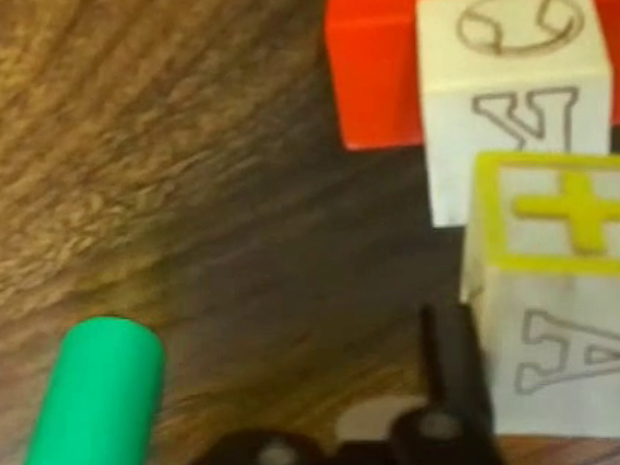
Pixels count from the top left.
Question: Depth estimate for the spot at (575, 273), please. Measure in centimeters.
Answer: 13.9 centimeters

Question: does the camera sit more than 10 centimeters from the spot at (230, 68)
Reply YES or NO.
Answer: YES

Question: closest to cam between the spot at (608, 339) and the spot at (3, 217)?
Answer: The spot at (608, 339)

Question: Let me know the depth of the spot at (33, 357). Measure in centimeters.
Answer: 30.6 centimeters

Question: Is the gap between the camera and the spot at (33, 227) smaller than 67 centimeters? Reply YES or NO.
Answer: YES

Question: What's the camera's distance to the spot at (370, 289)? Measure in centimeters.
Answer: 28.3 centimeters

